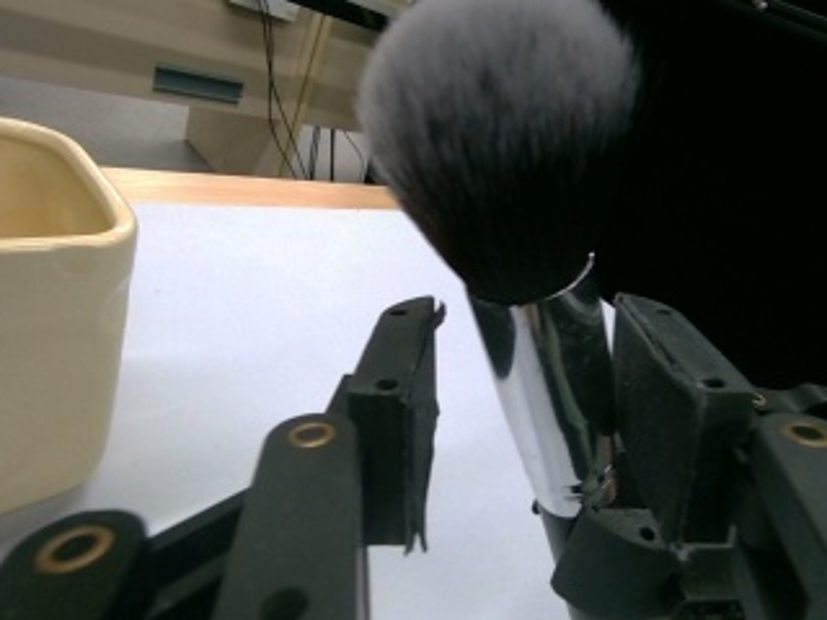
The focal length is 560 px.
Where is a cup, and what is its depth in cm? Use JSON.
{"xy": [11, 337], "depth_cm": 15.0}
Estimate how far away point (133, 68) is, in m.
1.268
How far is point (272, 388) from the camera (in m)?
0.289
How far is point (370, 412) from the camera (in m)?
0.075
